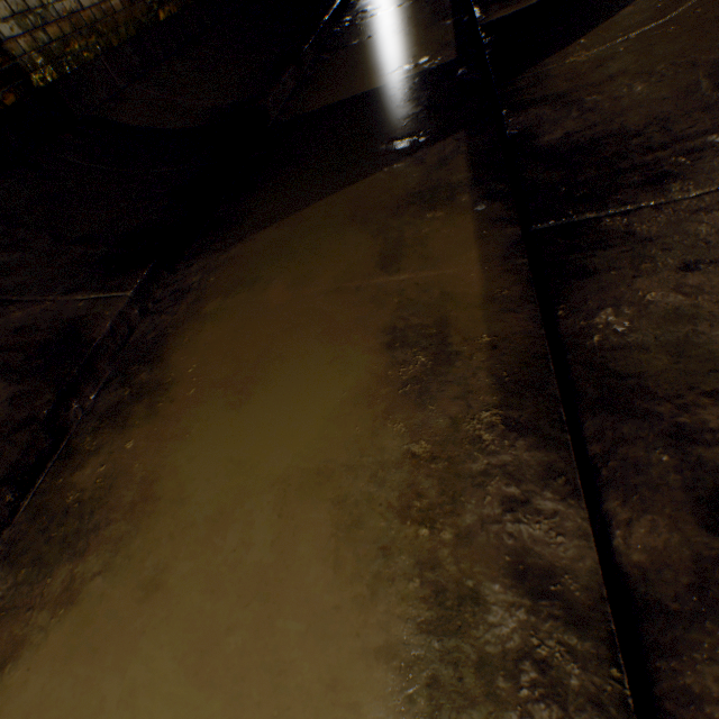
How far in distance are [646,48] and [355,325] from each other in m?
1.73

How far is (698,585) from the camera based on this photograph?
0.54 metres

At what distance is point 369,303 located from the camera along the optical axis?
131 centimetres

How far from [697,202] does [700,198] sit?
19 millimetres

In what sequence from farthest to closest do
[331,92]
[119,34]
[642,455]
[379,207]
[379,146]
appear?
1. [119,34]
2. [331,92]
3. [379,146]
4. [379,207]
5. [642,455]

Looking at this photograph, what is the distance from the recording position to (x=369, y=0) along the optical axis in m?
5.29

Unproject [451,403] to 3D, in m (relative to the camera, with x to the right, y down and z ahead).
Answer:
(0.25, 0.12, 0.98)

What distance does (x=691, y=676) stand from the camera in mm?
491

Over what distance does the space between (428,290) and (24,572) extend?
150 centimetres

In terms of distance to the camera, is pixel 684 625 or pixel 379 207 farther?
pixel 379 207

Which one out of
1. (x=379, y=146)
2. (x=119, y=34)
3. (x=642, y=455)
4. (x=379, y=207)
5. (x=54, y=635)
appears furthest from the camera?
(x=119, y=34)

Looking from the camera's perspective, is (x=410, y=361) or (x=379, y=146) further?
(x=379, y=146)

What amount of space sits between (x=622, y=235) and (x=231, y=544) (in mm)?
1329

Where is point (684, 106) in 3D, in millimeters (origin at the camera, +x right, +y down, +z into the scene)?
(1096, -853, 1211)

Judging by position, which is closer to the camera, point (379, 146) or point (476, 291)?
point (476, 291)

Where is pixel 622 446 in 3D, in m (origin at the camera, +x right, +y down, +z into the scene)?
(0.50, 0.17, 0.68)

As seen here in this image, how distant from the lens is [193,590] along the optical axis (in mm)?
872

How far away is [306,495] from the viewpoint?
0.94m

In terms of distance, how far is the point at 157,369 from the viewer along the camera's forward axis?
143 cm

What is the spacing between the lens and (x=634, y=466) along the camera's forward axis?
2.16 feet

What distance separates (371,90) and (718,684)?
11.2 ft

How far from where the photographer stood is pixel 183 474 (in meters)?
1.09

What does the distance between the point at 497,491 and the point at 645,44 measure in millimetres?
2023
